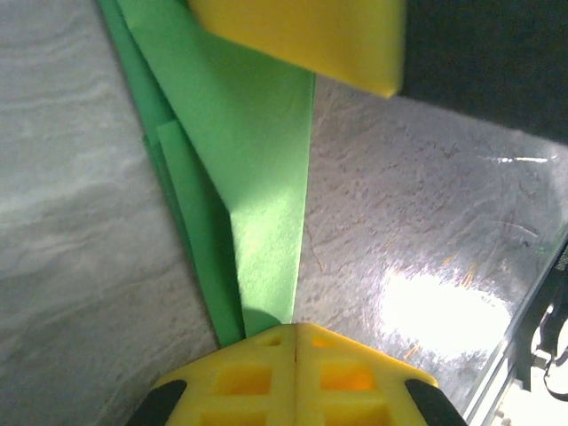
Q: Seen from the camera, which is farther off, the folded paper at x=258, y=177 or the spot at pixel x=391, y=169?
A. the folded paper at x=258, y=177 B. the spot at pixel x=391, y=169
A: B
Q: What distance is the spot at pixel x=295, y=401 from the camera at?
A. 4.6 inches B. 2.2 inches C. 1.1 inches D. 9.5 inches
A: B
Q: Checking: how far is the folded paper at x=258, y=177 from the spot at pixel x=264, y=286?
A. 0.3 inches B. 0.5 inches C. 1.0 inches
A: C
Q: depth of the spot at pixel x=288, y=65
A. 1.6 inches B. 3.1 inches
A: B
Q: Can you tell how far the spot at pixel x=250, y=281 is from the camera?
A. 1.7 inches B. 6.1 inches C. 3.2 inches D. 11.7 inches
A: C
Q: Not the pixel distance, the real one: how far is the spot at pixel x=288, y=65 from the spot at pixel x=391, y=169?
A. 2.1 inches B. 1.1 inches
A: A
